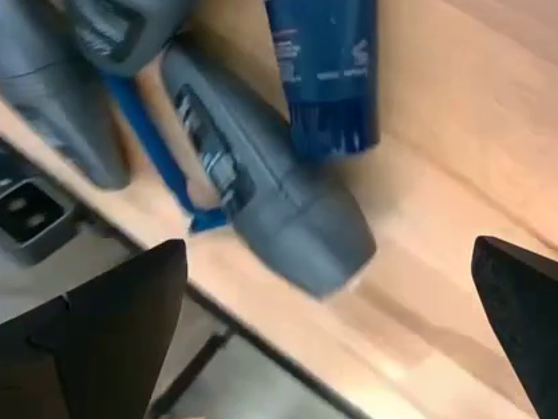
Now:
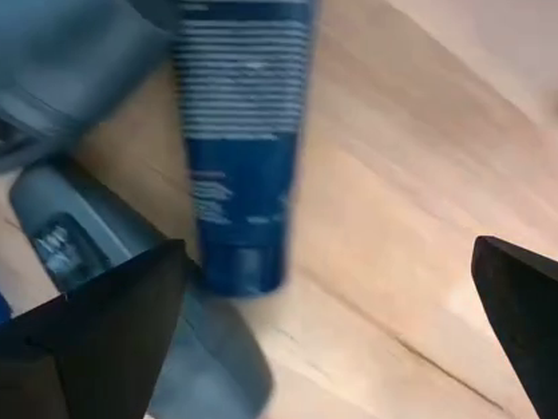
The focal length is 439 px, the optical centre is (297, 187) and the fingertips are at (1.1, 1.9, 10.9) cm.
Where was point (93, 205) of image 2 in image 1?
[205, 76]
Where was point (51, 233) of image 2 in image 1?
[181, 103]
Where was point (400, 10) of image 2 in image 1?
out of view
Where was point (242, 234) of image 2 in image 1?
[315, 92]
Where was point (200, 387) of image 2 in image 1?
[289, 238]
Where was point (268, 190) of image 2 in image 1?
[340, 43]
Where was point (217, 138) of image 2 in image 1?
out of view
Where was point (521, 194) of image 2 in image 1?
out of view
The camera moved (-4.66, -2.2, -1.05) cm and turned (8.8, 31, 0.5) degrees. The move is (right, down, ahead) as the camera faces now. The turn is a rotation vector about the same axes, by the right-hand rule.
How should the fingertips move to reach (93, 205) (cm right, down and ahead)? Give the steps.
In image 1: (205, 76)
Lens distortion: small
With the camera's turn undone = (205, 76) rotated by (-8.8, -31, -0.5) degrees = (-102, 125)
Disparity in x = -102 − 93 = -195 px
Pixels from centre = -102 − 297 = -399 px
Depth = (focal length × move right − pixels from centre × move ahead) ÷ disparity = (439 × (-4.66) − (-399) × (-1.05)) ÷ (-195) = (-2045.74 − 418.95) ÷ (-195) = -2464.69 ÷ (-195) = 12.6 cm
Right of the camera = (x − centre x) × depth ÷ focal length = (93 − 297) × 12.6 ÷ 439 = -5.9 cm
Down from the camera = (y − centre y) × depth ÷ focal length = (205 − 187) × 12.6 ÷ 439 = 0.5 cm
Offset = (right, down, depth) − fingertips = (-5.9, 0.5, 12.6) − (1.1, 1.9, 10.9) = (-7.0, -1.4, 1.7) cm
Would closing now pinch that exact spot? no
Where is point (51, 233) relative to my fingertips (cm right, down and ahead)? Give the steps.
In image 1: (181, 103)
Lens distortion: small
With the camera's turn undone = (181, 103) rotated by (-8.8, -31, -0.5) degrees = (-148, 157)
Disparity in x = -148 − 51 = -199 px
Pixels from centre = -148 − 297 = -445 px
Depth = (focal length × move right − pixels from centre × move ahead) ÷ disparity = (439 × (-4.66) − (-445) × (-1.05)) ÷ (-199) = (-2045.74 − 467.25) ÷ (-199) = -2512.99 ÷ (-199) = 12.6 cm
Right of the camera = (x − centre x) × depth ÷ focal length = (51 − 297) × 12.6 ÷ 439 = -7.1 cm
Down from the camera = (y − centre y) × depth ÷ focal length = (233 − 187) × 12.6 ÷ 439 = 1.3 cm
Offset = (right, down, depth) − fingertips = (-7.1, 1.3, 12.6) − (1.1, 1.9, 10.9) = (-8.2, -0.6, 1.7) cm
Would closing now pinch that exact spot? no
